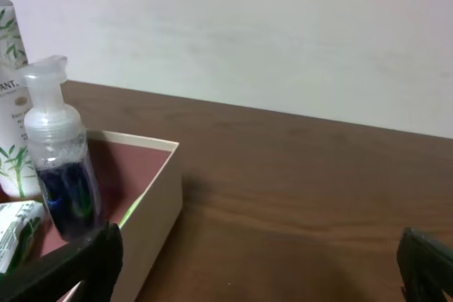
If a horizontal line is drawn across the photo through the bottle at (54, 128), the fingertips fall below it.
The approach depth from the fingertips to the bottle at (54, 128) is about 14.6 centimetres.
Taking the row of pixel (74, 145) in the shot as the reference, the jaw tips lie below it.
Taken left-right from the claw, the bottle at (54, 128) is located 17.4 centimetres to the left.
